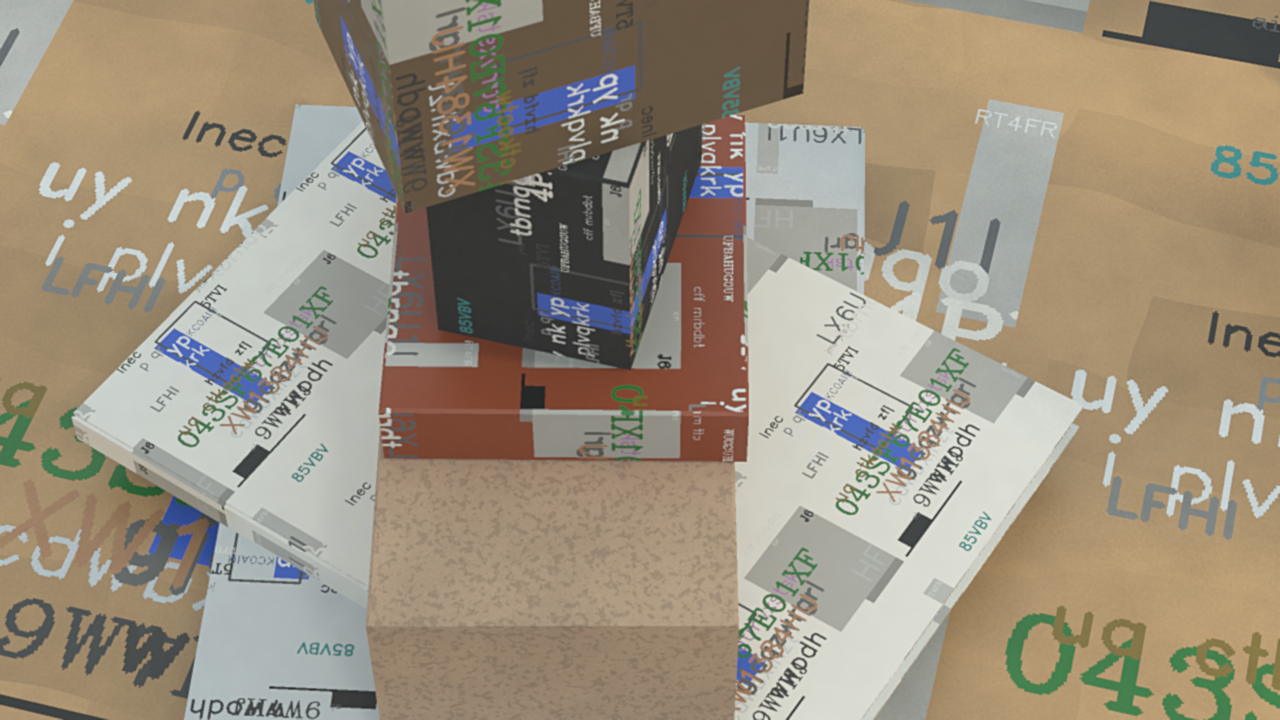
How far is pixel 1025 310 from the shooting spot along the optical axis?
2.576 feet

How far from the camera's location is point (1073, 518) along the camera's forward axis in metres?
0.741

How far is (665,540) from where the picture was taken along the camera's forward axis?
0.647 metres

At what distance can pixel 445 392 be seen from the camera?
0.649 meters

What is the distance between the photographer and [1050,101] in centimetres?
83.5

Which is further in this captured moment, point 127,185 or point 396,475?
point 127,185

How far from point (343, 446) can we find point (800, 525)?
123 millimetres

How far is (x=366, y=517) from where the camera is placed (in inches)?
27.99

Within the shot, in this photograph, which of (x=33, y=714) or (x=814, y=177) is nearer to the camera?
(x=33, y=714)

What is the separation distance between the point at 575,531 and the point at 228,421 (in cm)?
12.7

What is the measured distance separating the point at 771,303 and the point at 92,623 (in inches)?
7.97

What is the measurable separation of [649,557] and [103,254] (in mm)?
235

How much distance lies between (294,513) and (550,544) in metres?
0.095

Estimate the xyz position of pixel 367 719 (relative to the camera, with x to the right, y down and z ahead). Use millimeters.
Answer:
(-68, 90, 686)

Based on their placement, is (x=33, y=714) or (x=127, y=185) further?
(x=127, y=185)

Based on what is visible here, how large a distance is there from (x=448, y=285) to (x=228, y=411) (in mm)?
114

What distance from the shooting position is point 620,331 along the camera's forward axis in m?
0.641

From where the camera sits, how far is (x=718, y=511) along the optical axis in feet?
2.139

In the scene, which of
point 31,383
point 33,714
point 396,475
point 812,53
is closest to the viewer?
point 396,475

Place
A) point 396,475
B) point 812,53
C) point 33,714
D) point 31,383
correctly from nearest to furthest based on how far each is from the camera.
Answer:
point 396,475
point 33,714
point 31,383
point 812,53

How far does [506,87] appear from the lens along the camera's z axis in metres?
0.575

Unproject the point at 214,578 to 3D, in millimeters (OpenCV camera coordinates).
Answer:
(-111, 57, 712)

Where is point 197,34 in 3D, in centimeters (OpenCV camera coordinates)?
(-13.8, -10.2, 85.3)
